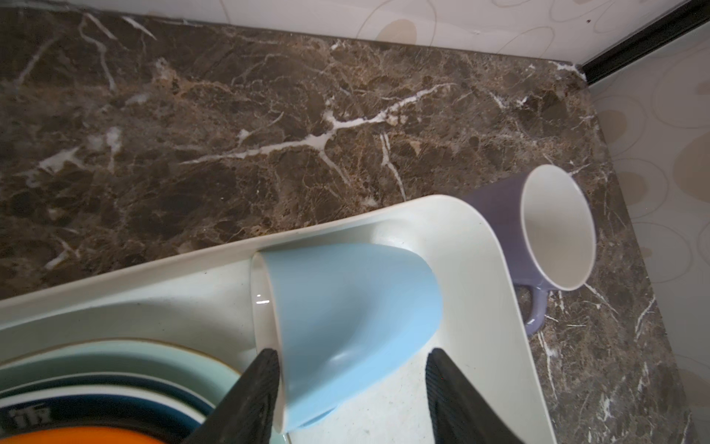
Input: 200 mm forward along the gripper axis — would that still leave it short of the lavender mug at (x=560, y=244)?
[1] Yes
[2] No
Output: [2] No
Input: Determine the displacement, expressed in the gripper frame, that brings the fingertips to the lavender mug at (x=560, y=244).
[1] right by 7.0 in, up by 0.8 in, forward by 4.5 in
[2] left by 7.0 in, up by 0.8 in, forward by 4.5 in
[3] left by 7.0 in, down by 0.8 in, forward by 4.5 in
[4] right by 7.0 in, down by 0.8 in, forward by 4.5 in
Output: [4] right by 7.0 in, down by 0.8 in, forward by 4.5 in
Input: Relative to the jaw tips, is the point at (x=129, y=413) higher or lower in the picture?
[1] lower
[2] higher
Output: [1] lower
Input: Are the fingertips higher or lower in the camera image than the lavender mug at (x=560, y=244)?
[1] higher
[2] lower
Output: [2] lower
